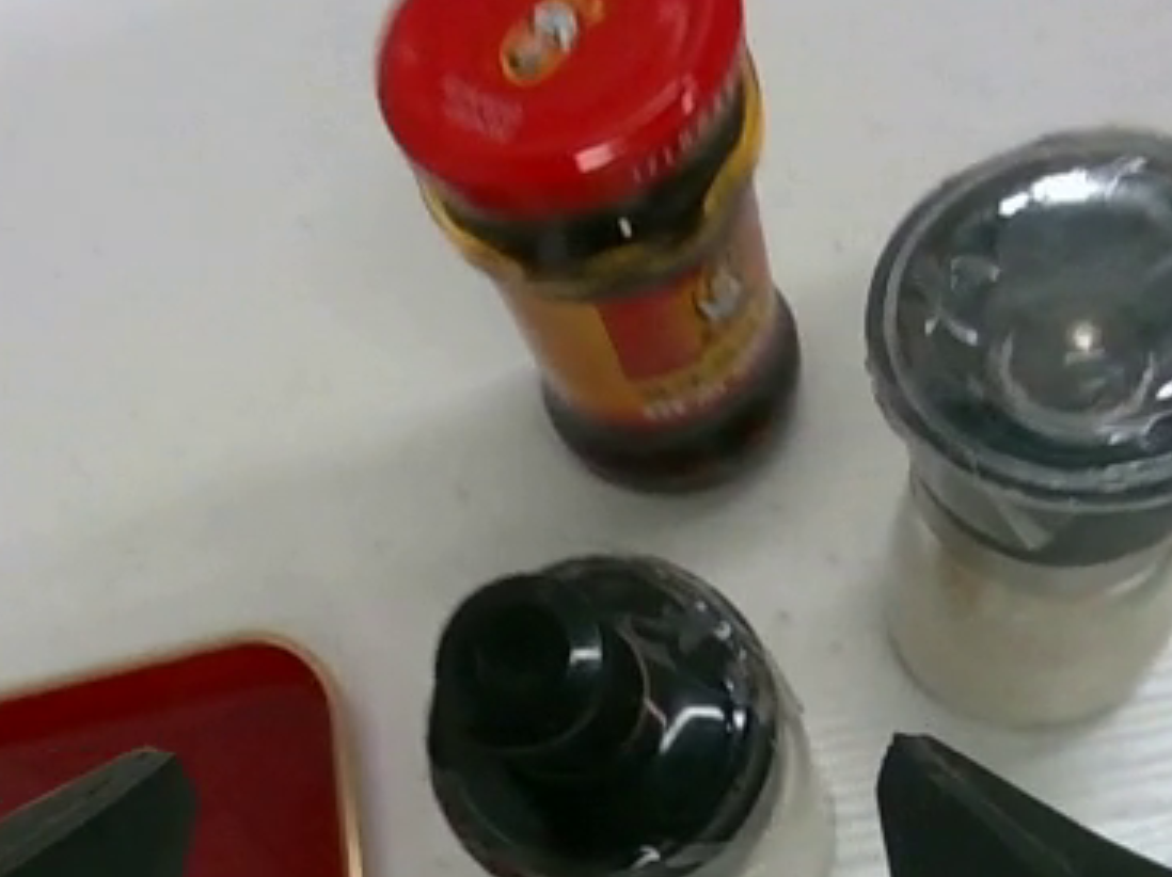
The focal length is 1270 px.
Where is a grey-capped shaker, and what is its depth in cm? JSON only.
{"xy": [1080, 376], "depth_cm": 17.5}
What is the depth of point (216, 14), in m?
0.435
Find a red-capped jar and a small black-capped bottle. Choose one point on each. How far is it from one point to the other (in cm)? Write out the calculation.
Red-capped jar: at (584, 152), depth ~ 20.7 cm
Small black-capped bottle: at (616, 760), depth ~ 18.6 cm
Offset in the image plane ~ 9.8 cm
Depth offset = 20.7 - 18.6 = 2.1 cm
Distance = sqrt(offset in the image plane**2 + depth offset**2) = sqrt(9.8**2 + 2.1**2) = 10.0 cm
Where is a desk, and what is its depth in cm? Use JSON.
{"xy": [27, 312], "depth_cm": 40.9}
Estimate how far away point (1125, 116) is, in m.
0.335
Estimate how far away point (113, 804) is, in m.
0.127
